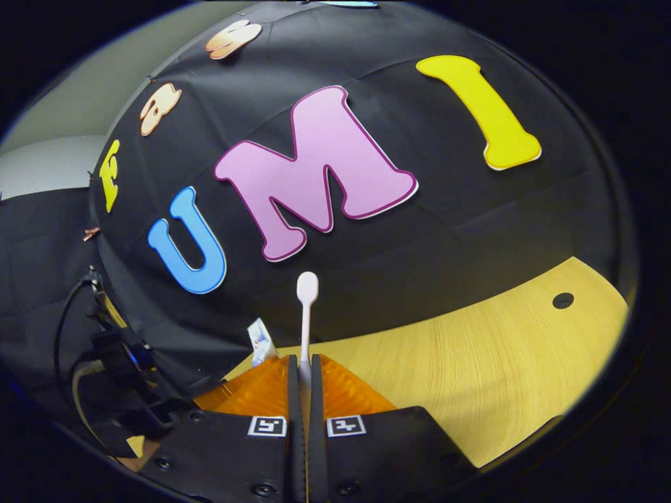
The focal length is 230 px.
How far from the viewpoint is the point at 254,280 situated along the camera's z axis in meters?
0.521

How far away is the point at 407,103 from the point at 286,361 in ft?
1.506

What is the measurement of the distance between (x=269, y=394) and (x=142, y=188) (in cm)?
76.5

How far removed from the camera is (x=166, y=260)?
1.821 feet

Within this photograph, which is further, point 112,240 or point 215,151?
point 112,240

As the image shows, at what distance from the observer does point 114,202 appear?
0.535 metres

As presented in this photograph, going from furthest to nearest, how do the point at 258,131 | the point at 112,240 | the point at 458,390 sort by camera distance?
1. the point at 112,240
2. the point at 258,131
3. the point at 458,390

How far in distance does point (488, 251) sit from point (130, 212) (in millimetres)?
1035

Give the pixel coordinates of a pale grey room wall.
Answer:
(42, 168)

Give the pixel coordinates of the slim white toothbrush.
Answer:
(306,315)

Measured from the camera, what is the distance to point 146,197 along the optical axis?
498mm

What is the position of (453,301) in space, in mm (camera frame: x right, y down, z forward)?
(267, 120, 442)

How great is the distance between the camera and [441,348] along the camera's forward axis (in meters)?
0.363

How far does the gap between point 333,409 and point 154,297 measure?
899mm

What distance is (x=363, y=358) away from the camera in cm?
44.8

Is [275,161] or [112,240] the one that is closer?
[275,161]

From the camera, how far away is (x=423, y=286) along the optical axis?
1.446 feet

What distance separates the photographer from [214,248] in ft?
1.653

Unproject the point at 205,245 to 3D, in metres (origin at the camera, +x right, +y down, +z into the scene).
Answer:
(-0.328, -0.019, 0.506)
